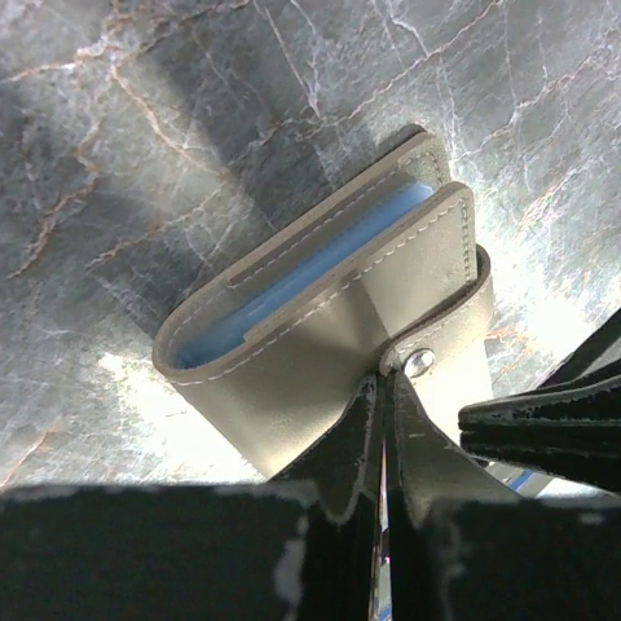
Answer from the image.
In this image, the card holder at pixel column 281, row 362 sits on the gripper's left.
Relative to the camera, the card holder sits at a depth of 11.6 cm.
